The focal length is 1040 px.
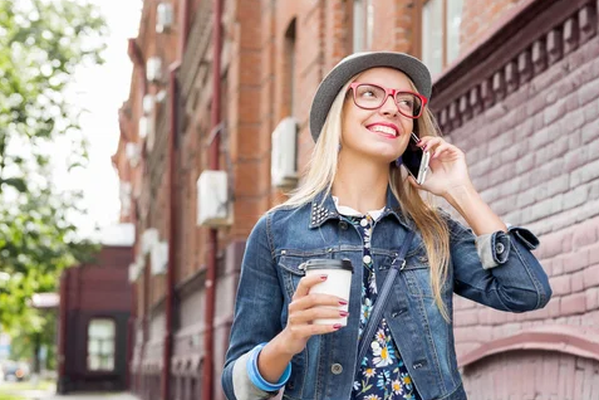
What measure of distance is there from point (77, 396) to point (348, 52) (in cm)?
3030

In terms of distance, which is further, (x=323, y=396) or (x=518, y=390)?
(x=518, y=390)

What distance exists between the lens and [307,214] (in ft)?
8.91

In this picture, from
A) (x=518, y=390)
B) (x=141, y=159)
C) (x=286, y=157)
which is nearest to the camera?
(x=518, y=390)

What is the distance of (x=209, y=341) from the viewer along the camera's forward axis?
16.0 meters

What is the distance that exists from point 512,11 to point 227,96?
11.4m

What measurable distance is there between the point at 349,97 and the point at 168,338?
69.1 ft

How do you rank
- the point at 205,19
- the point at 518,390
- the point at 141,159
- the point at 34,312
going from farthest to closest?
1. the point at 34,312
2. the point at 141,159
3. the point at 205,19
4. the point at 518,390

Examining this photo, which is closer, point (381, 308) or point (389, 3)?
point (381, 308)

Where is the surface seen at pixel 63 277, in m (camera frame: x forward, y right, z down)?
(43.19, -9.76, 3.19)

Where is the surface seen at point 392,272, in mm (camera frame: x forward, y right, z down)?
(2598, 232, 180)

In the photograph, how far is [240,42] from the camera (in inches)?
599

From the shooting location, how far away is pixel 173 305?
2352 centimetres

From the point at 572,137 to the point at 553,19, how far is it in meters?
0.62

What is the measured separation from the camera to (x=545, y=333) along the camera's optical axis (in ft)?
16.4

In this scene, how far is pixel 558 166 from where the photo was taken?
208 inches

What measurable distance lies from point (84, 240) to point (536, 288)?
95.9 feet

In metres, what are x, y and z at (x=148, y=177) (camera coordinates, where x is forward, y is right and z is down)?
(34.82, -5.02, -0.73)

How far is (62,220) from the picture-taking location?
28.4 m

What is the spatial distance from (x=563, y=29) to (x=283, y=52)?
8.76 metres

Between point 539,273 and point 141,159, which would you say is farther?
point 141,159

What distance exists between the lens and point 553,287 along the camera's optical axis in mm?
5147

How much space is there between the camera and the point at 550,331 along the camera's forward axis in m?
4.97
